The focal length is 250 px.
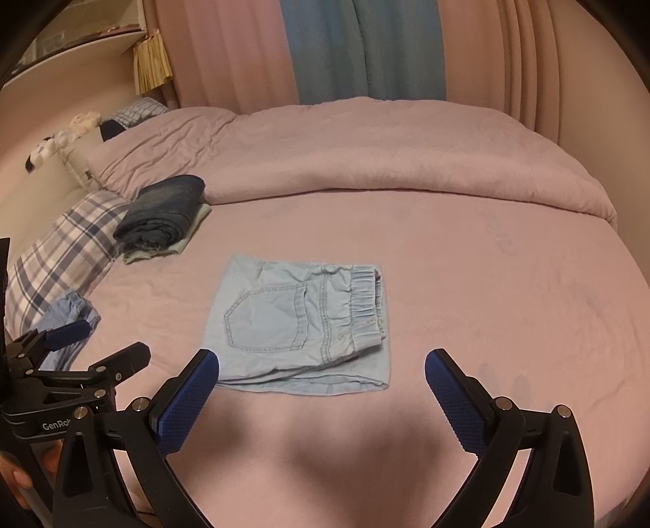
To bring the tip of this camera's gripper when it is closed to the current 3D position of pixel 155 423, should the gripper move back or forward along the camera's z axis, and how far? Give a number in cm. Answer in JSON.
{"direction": "back", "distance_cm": 7.4}

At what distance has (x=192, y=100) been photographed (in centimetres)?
102.9

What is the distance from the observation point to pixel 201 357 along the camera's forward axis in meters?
0.094

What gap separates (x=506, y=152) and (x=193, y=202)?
782 mm

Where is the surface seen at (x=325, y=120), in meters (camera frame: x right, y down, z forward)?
(0.008, -0.571, 0.790)

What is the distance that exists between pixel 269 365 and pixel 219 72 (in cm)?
144.1

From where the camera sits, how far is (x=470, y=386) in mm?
72

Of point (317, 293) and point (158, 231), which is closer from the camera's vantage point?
point (317, 293)

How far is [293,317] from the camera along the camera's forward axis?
0.996 ft

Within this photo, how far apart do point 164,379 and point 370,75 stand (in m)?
1.301

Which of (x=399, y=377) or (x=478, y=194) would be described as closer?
(x=399, y=377)

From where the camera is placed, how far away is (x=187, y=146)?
79.0cm

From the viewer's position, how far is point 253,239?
470mm

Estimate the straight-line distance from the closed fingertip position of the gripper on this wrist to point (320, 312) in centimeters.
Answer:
17.8

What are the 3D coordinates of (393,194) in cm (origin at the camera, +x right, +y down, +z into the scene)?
(14.8, -17.2, 49.9)

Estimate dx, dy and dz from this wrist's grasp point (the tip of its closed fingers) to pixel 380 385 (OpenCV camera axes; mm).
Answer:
(58, 79, 111)

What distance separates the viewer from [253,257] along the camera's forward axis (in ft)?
1.329

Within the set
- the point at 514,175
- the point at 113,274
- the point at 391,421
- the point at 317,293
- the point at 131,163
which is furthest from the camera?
the point at 131,163

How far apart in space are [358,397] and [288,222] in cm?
35.8

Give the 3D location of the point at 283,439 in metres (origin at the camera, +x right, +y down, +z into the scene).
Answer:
(-0.040, 0.167, 0.213)

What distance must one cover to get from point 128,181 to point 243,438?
87.7cm

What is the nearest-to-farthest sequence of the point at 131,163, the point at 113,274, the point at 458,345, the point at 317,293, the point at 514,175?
the point at 458,345
the point at 317,293
the point at 514,175
the point at 113,274
the point at 131,163

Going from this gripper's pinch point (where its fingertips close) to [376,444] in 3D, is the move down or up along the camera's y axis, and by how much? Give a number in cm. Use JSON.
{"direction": "down", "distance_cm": 12.6}

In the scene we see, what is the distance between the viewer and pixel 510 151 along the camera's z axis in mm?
444

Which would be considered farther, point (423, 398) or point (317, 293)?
point (317, 293)

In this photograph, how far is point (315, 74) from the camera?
911mm

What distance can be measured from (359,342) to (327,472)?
143mm
